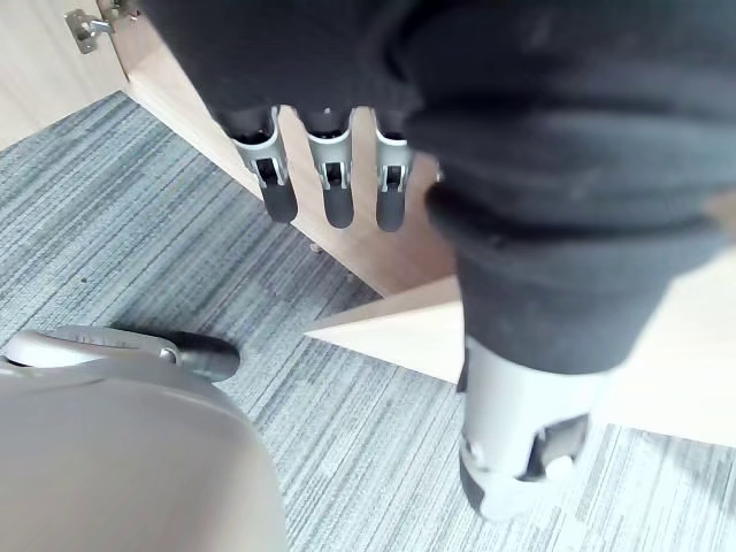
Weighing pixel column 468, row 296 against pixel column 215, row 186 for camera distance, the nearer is pixel column 468, row 296.
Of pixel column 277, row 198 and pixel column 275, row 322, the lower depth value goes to pixel column 277, row 198.
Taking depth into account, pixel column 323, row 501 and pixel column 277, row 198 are 582 mm apart.
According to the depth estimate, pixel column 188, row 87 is 537 mm from the camera.
